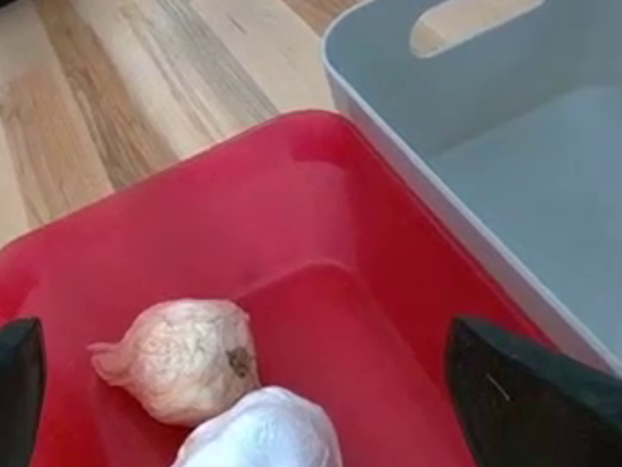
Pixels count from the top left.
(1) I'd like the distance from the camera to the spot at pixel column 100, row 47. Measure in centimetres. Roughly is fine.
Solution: 38 cm
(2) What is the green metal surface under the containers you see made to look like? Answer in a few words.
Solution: It's not green metal; it looks like wood.
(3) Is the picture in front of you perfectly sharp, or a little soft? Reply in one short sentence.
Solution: The picture is a little soft, with fine detail slightly blurred.
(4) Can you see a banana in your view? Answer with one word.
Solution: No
